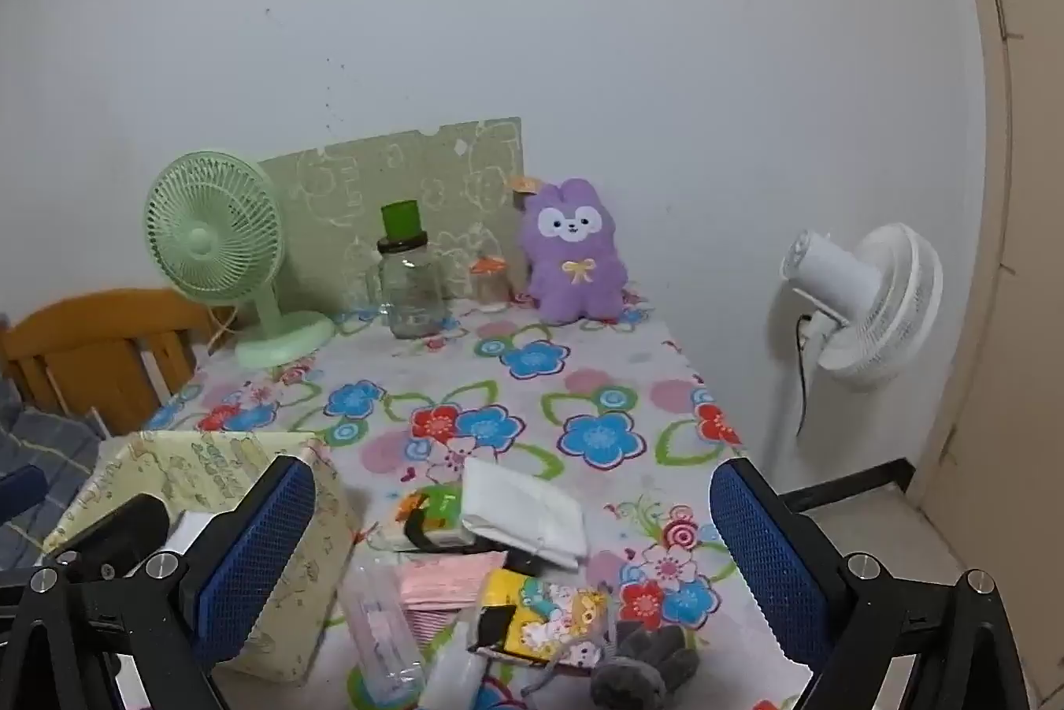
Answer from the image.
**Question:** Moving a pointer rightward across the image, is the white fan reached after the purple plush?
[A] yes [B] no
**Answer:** [A] yes

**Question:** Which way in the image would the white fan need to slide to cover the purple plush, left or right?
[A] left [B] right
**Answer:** [A] left

